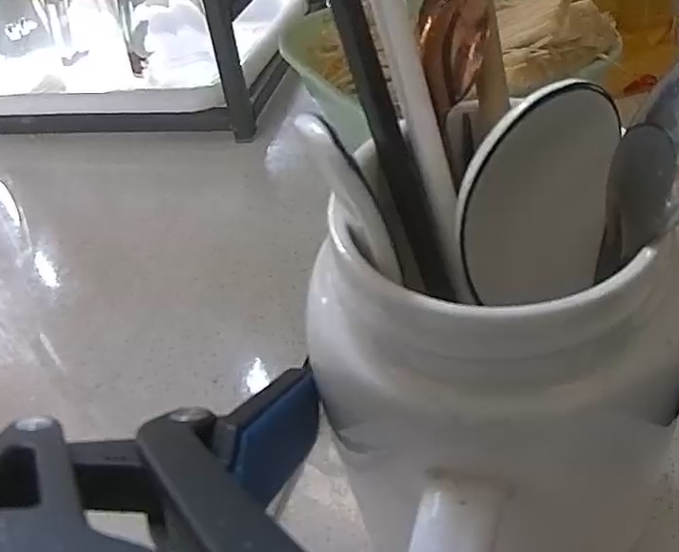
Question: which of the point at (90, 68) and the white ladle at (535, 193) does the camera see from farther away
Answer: The point at (90, 68) lies farther out.

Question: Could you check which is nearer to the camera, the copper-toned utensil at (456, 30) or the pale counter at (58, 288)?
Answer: The copper-toned utensil is the nearer one.

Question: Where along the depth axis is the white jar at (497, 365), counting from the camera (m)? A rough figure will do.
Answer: About 0.10 metres.

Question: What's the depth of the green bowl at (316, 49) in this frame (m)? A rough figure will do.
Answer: Looks like 0.34 metres.

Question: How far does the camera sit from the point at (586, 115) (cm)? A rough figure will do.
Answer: It's about 11 centimetres away.

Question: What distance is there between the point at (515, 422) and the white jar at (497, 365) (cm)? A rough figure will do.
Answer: Roughly 1 centimetre in a straight line.

